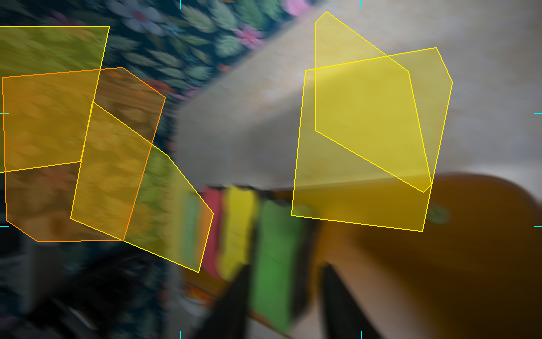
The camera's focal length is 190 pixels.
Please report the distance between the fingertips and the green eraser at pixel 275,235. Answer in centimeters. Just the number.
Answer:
2.4
